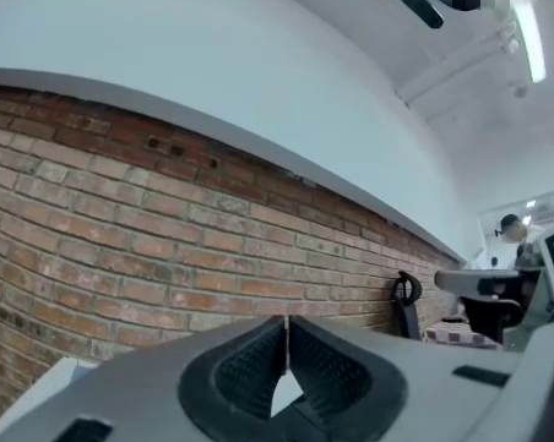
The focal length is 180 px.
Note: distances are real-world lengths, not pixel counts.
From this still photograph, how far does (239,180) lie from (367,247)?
0.65 metres

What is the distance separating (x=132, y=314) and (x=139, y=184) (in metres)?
0.34

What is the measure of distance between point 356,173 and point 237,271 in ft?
1.80

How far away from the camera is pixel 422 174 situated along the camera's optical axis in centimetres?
108.8

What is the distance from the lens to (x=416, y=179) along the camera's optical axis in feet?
3.26

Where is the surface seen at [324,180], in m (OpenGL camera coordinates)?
(0.170, 0.147, -0.644)

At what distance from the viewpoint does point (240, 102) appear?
47.2 cm

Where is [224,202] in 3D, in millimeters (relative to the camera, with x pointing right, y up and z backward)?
(-156, 55, -539)

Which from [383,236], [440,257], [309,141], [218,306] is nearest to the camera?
[218,306]

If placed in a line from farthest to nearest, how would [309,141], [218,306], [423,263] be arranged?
[423,263] → [309,141] → [218,306]

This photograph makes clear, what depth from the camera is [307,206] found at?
68.6 cm

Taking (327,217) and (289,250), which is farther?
(327,217)

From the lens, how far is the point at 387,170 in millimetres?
806

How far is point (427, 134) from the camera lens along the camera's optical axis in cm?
152.6

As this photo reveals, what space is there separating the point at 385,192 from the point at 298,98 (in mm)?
540

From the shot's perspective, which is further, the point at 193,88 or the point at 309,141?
the point at 309,141

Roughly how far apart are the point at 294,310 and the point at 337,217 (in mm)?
411

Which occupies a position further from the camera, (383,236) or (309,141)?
(383,236)

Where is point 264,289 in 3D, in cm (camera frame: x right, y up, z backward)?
(-4.0, -20.9, -53.9)

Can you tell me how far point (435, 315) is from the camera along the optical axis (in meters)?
1.12

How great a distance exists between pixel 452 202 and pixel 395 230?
4.340 feet

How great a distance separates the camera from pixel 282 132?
0.52 metres

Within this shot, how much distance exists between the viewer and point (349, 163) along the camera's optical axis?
654mm
